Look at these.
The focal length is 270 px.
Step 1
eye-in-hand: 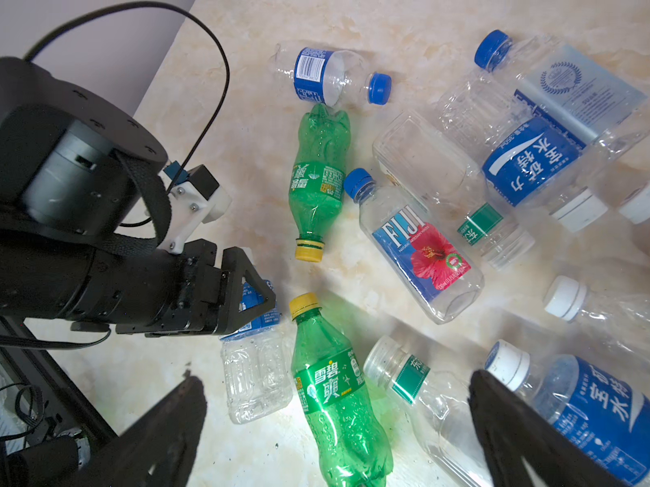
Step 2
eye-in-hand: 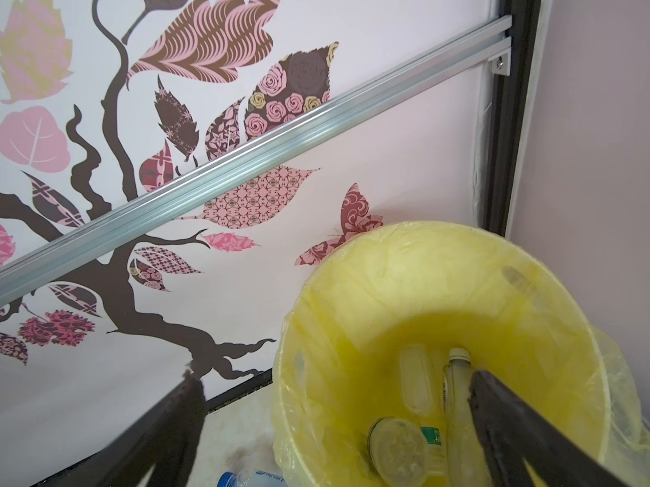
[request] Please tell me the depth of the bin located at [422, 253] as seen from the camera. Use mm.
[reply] Approximately 347 mm.
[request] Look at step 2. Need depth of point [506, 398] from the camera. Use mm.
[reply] Approximately 76 mm.
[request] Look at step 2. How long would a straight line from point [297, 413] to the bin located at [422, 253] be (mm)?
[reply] Approximately 221 mm.
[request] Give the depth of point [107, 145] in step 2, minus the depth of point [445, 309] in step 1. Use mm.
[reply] 70 mm.
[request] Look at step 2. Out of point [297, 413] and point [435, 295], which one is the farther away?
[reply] Point [435, 295].
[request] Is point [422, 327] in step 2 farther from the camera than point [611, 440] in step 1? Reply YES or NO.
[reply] YES.
